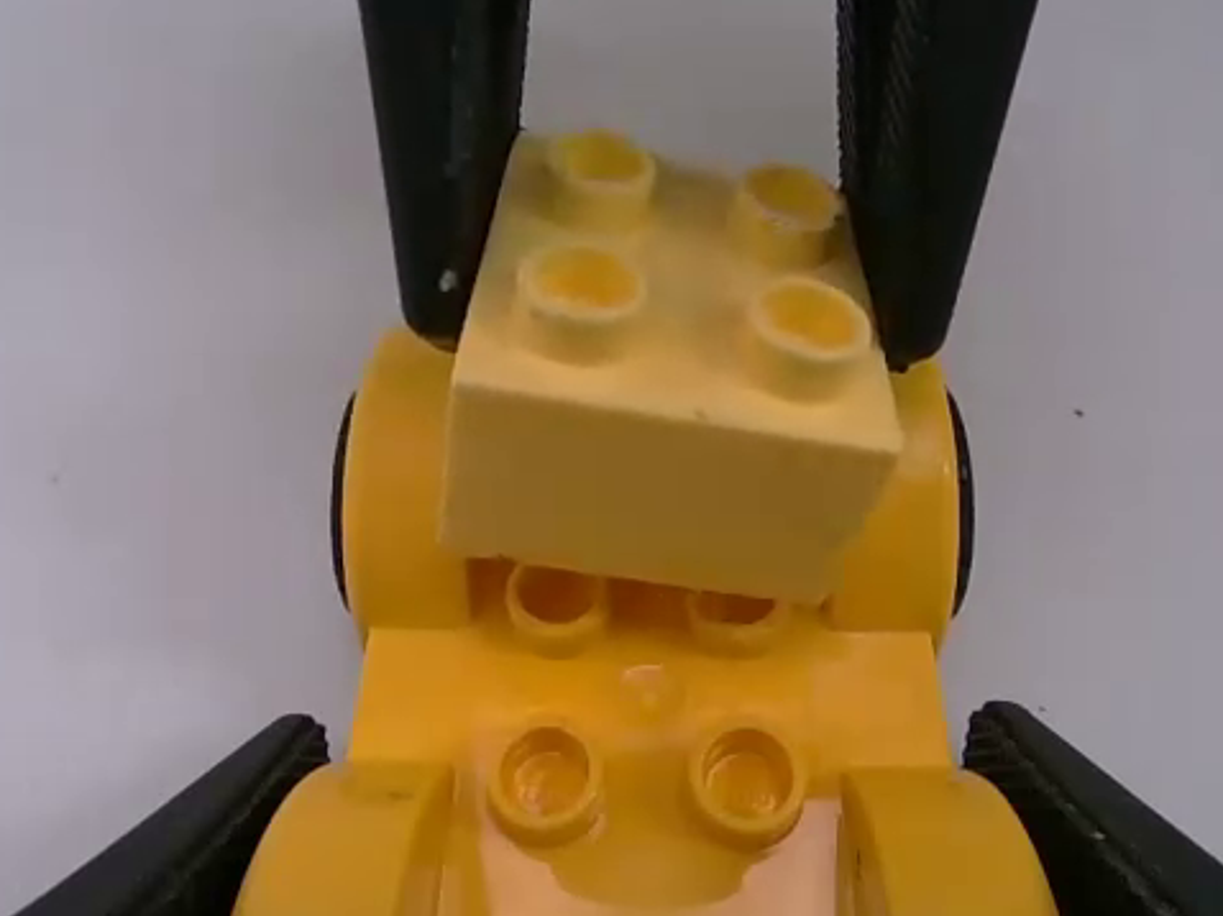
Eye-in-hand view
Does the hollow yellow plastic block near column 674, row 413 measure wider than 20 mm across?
Yes.
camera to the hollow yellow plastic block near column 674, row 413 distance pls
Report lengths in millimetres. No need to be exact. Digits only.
70
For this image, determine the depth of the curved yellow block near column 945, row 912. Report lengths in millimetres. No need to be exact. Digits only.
67
